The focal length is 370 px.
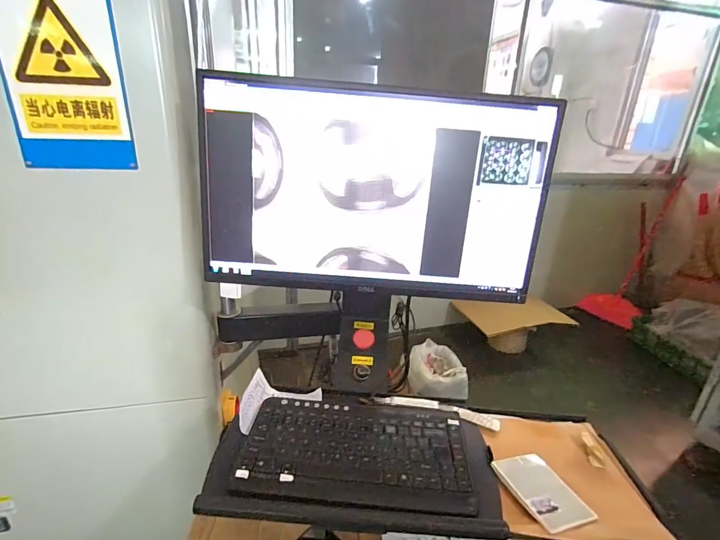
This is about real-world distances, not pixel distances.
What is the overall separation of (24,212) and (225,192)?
33.1cm

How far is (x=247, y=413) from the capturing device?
576mm

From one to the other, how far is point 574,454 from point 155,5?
0.914m

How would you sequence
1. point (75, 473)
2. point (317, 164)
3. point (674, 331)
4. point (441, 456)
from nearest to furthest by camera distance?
point (441, 456) → point (317, 164) → point (75, 473) → point (674, 331)

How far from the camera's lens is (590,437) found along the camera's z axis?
58.1cm

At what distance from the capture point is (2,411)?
2.376ft

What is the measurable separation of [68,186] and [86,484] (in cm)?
62.4

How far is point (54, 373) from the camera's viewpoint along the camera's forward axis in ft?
2.389

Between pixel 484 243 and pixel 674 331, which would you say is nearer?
pixel 484 243

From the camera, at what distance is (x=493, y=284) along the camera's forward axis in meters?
0.625

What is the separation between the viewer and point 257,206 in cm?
58.9

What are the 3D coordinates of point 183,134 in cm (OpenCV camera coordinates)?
(-29.0, -22.4, 60.5)

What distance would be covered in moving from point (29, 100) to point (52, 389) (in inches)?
21.28

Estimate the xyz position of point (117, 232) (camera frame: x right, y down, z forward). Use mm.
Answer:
(-417, -65, 630)

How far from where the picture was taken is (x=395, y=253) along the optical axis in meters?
0.612

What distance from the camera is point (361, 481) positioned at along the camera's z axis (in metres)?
0.471

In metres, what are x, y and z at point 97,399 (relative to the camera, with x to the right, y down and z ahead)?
(-0.539, 0.266, 0.754)

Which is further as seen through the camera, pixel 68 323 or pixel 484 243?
pixel 68 323

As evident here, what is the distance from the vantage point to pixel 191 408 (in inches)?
29.95

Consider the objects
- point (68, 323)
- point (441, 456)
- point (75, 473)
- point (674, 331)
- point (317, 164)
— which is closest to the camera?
point (441, 456)

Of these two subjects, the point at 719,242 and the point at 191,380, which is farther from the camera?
the point at 719,242

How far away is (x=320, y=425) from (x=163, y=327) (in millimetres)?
378

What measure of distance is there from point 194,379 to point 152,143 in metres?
0.453
